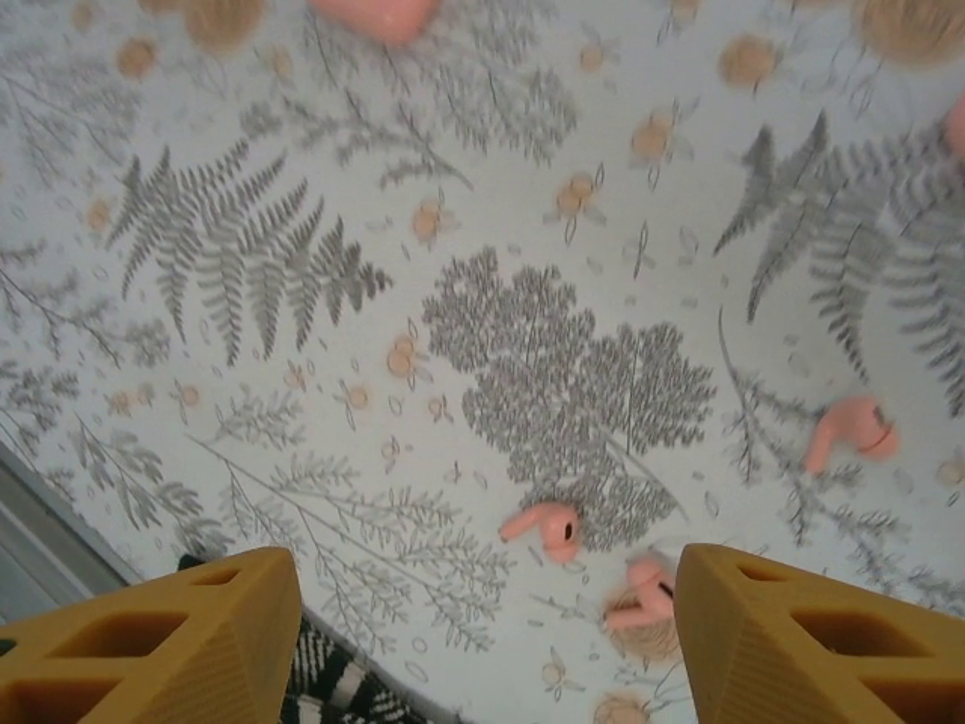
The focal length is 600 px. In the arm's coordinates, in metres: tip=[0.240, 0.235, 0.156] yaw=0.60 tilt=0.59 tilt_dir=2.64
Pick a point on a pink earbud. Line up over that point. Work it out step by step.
Pink earbud: pixel (558, 519)
Going straight down, the gripper lands at: (592, 469)
Offset right in the image ≈ -0.012 m
Offset up in the image ≈ -0.019 m
Image right, in the arm's axes = (cos(yaw), sin(yaw)) = (cos(0.60), sin(0.60)) = (0.825, 0.565)
Image up, in the arm's axes = (-sin(yaw), cos(yaw)) = (-0.565, 0.825)
Move = offset right × image right + offset up × image up = -0.012 × (0.825, 0.565) + (-0.019) × (-0.565, 0.825) = (0.001, -0.022) m
New position = tip + move = (0.240, 0.235) + (0.001, -0.022) = (0.241, 0.213) m
Distance to move = √(0.001² + (-0.022)²) = 0.022 m
Lined up before moving (within 0.02 m)? 0.022 ≥ 0.02, so no
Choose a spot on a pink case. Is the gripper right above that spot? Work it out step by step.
Pink case: pixel (386, 26)
Going straight down, the gripper lands at: (592, 469)
Offset right in the image ≈ -0.078 m
Offset up in the image ≈ 0.180 m
Image right, in the arm's axes = (cos(yaw), sin(yaw)) = (cos(0.60), sin(0.60)) = (0.825, 0.565)
Image up, in the arm's axes = (-sin(yaw), cos(yaw)) = (-0.565, 0.825)
Move = offset right × image right + offset up × image up = -0.078 × (0.825, 0.565) + 0.180 × (-0.565, 0.825) = (-0.166, 0.104) m
New position = tip + move = (0.240, 0.235) + (-0.166, 0.104) = (0.074, 0.339) m
Distance to move = √((-0.166)² + 0.104²) = 0.196 m
Lined up (within 0.02 m)? 0.196 ≥ 0.02, so no
